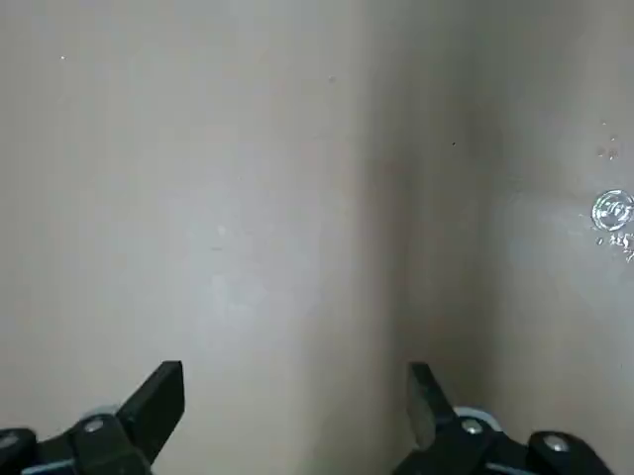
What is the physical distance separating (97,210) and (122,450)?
55.3cm

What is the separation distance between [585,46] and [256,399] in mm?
697

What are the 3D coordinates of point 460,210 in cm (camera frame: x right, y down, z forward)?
(20.4, -4.7, 55.4)

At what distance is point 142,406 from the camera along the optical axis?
0.358 feet

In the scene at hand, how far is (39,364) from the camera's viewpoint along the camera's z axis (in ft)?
1.974

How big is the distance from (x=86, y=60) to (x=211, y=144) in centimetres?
19.6

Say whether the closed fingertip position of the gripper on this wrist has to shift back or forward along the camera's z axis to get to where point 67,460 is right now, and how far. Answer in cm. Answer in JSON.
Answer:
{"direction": "back", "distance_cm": 6.8}

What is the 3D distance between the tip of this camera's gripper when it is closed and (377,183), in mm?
422

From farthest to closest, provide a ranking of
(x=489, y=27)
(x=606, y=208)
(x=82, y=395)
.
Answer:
(x=82, y=395)
(x=606, y=208)
(x=489, y=27)

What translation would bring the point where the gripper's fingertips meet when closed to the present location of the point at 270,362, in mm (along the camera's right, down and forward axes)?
(-67, 137, 446)

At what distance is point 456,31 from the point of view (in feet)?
1.655

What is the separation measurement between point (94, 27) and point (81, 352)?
18.65 inches

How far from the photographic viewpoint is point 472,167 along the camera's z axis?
541 mm

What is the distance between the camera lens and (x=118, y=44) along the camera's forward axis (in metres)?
0.506

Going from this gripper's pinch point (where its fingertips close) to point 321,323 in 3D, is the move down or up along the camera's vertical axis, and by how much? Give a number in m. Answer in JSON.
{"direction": "down", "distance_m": 0.072}

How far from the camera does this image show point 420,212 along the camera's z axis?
55.4 centimetres

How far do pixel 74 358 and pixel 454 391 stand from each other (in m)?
0.605

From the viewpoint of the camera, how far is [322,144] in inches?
21.04

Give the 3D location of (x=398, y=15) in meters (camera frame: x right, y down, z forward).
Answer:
(0.105, -0.299, 0.500)

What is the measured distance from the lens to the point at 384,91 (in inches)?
20.47

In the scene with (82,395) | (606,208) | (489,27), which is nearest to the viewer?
(489,27)

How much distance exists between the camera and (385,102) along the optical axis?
52.3 centimetres

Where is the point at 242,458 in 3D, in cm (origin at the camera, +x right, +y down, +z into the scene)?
(-12.8, 36.1, 63.8)

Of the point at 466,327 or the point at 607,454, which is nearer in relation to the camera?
the point at 466,327

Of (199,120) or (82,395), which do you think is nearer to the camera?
(199,120)

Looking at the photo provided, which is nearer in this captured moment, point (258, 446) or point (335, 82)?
point (335, 82)

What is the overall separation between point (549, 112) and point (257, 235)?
1.454 ft
